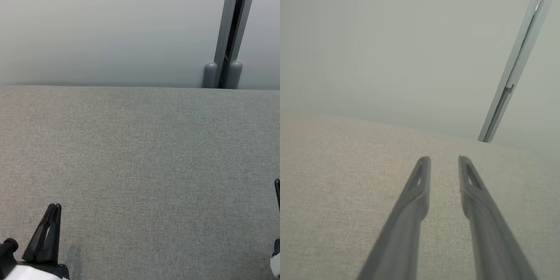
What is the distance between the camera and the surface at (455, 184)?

approximately 29.8 centimetres

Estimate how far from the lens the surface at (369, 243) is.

approximately 19.7 centimetres

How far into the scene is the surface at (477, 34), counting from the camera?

approximately 63.4 centimetres

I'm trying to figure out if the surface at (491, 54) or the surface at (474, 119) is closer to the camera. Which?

the surface at (491, 54)

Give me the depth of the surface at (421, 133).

approximately 46.2 centimetres

